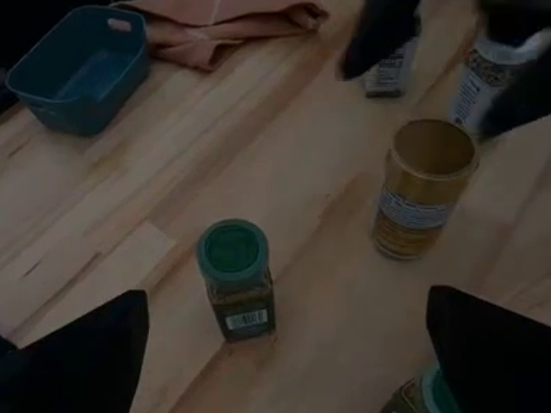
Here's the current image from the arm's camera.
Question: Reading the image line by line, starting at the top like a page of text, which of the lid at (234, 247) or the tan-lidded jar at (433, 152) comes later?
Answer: the lid

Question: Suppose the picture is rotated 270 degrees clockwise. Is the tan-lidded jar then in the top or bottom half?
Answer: top

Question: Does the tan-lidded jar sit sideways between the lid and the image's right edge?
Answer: yes

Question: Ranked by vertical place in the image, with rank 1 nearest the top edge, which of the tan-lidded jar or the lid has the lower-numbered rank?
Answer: the tan-lidded jar

